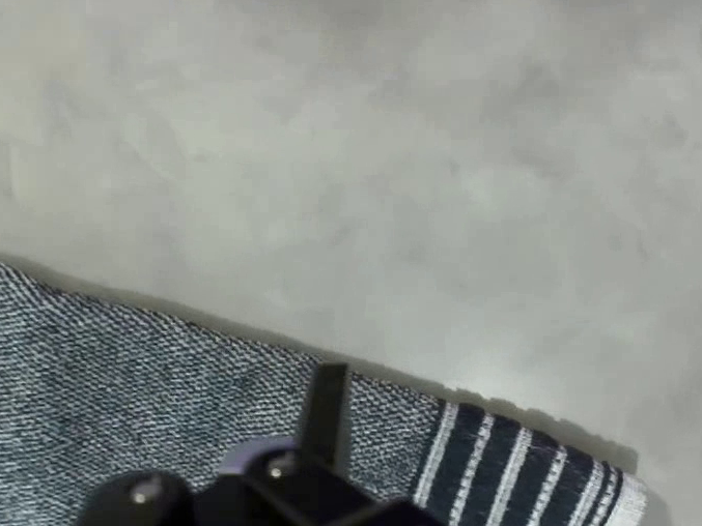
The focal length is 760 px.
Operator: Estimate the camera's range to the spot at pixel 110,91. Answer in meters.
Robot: 0.389
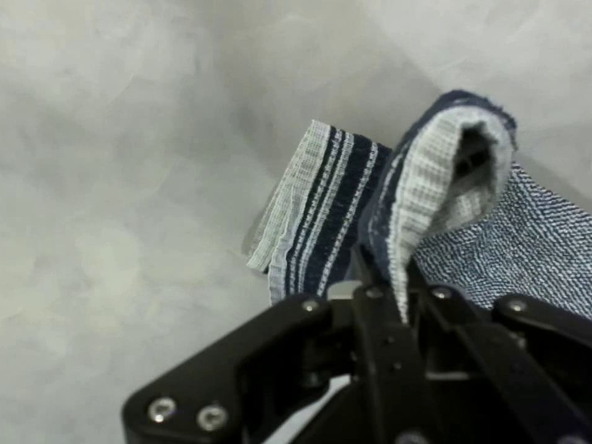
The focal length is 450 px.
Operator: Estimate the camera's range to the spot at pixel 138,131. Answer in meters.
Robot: 0.343
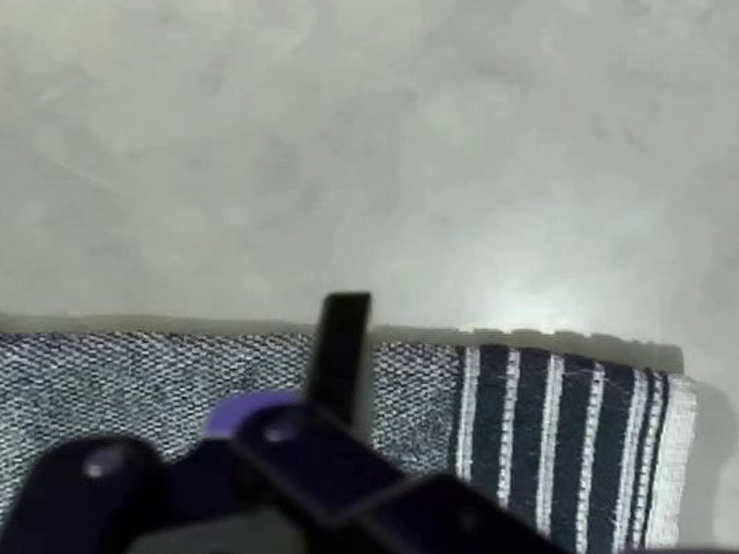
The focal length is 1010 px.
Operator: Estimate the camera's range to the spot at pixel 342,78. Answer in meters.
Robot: 0.437
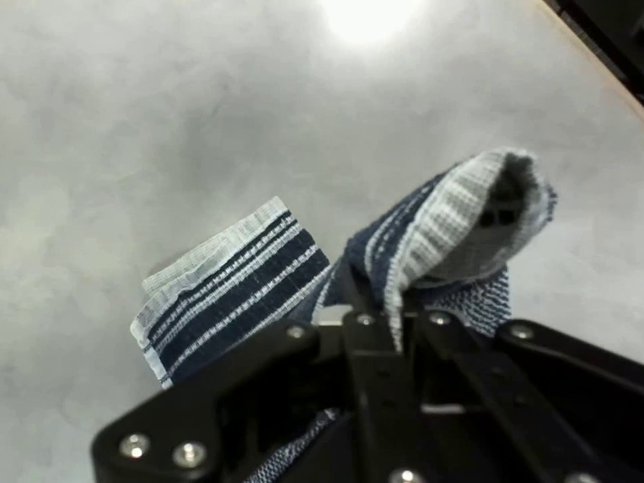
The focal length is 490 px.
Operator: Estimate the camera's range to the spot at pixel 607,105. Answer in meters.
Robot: 0.415
